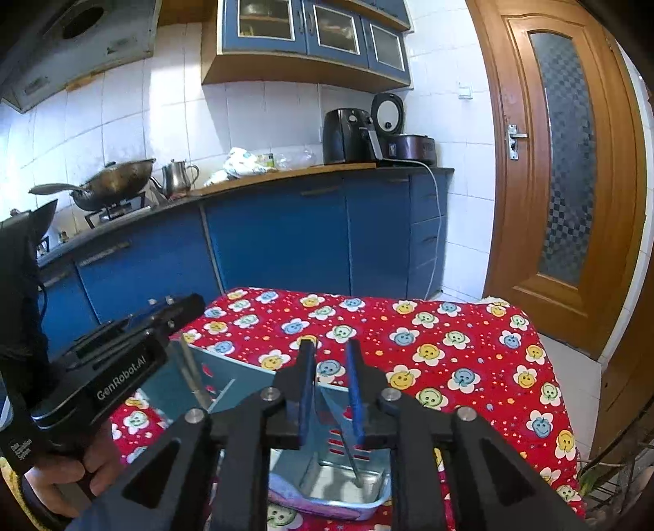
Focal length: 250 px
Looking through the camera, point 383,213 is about 38in away.
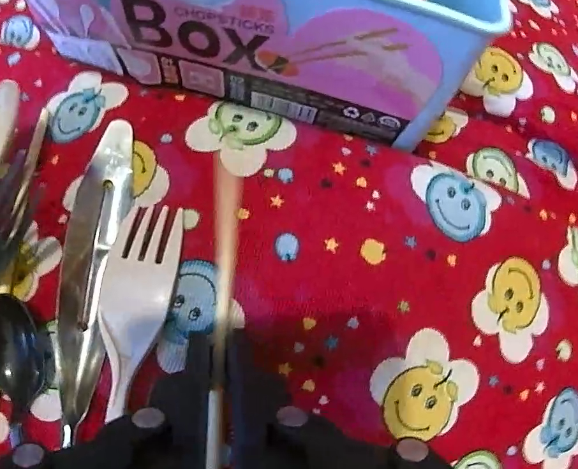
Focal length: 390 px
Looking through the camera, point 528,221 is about 6in away.
